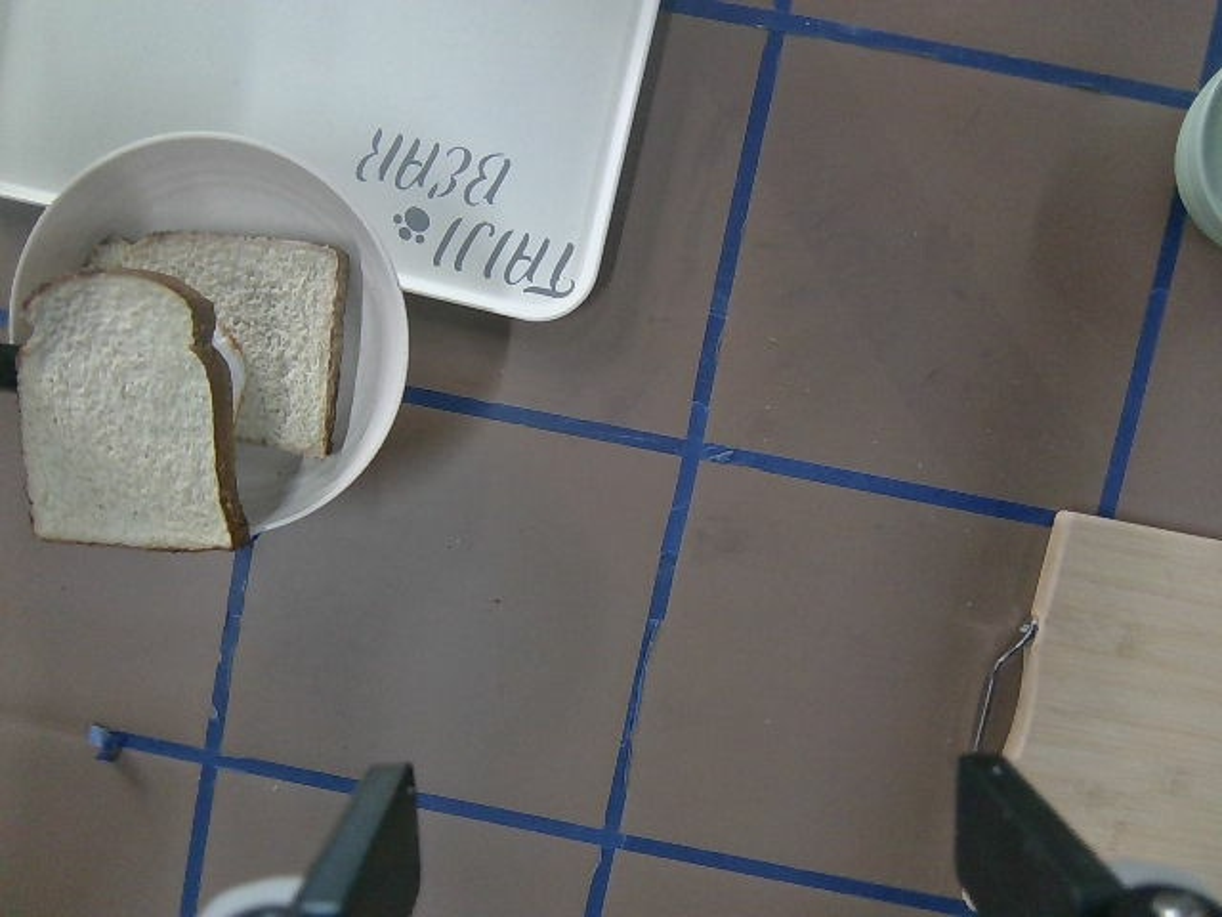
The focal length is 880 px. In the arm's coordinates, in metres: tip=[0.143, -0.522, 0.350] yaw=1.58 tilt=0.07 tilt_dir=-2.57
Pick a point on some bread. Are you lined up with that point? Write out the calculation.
Bread: pixel (125, 400)
Going straight down, the gripper lands at: (660, 537)
Error right in the picture: about -0.244 m
Error up in the picture: about 0.081 m
Picture right, in the arm's axes = (cos(yaw), sin(yaw)) = (cos(1.58), sin(1.58)) = (-0.009, 1.000)
Picture up, in the arm's axes = (-sin(yaw), cos(yaw)) = (-1.000, -0.009)
Move = error right * picture right + error up * picture up = -0.244 * (-0.009, 1.000) + 0.081 * (-1.000, -0.009) = (-0.079, -0.245) m
New position = tip + move = (0.143, -0.522) + (-0.079, -0.245) = (0.064, -0.767) m
Length of the move = sqrt((-0.079)^2 + (-0.245)^2) = 0.257 m
Lined up (within 0.02 m)? 0.257 >= 0.02, so no
